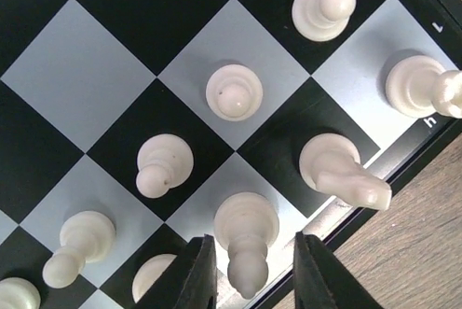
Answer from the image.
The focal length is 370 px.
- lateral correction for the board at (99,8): left
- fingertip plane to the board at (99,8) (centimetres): 3.3
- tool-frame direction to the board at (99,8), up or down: up
